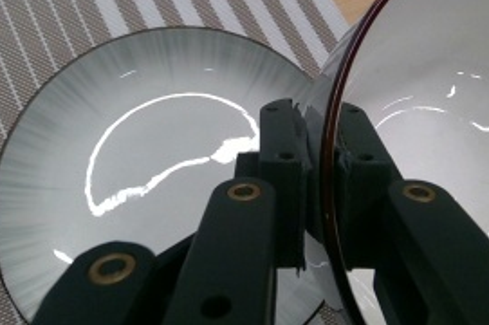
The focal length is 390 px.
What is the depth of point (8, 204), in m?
0.182
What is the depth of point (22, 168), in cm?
19.1
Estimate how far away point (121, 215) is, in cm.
21.0
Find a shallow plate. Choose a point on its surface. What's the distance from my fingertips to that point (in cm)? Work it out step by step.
Where the fingertips would meet: pixel (317, 145), depth ≈ 11.2 cm
Shallow plate: pixel (134, 167), depth ≈ 21.8 cm
Ahead = object depth − fingertip depth = 21.8 − 11.2 = 10.6 cm
Right of the fingertips ≈ -9.3 cm
Down from the fingertips ≈ 1.4 cm
Total distance = √(ahead² + right² + down²) = √(10.6² + (-9.3)² + 1.4²) = 14.2 cm
